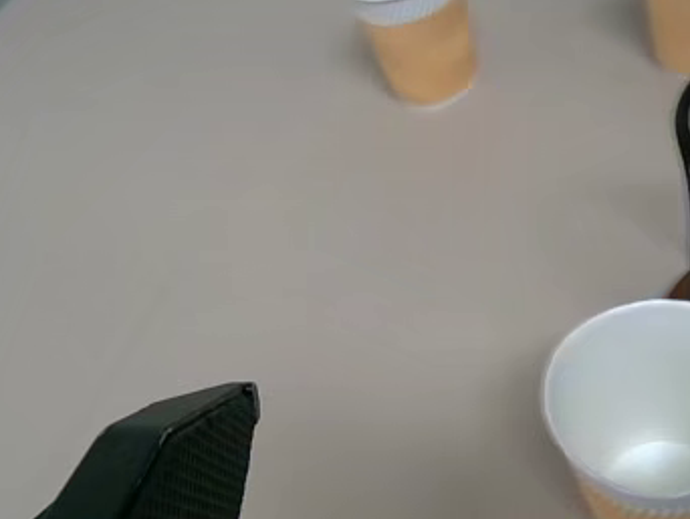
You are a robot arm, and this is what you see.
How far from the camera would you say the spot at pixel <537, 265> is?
Looks like 393 millimeters.
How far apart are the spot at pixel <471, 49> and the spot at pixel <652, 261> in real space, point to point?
They're about 197 millimeters apart.
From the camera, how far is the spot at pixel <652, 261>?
Close to 368 millimeters.
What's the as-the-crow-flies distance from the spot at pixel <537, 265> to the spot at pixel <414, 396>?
~93 millimeters
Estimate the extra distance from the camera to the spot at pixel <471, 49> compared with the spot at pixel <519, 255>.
Roughly 99 millimeters.
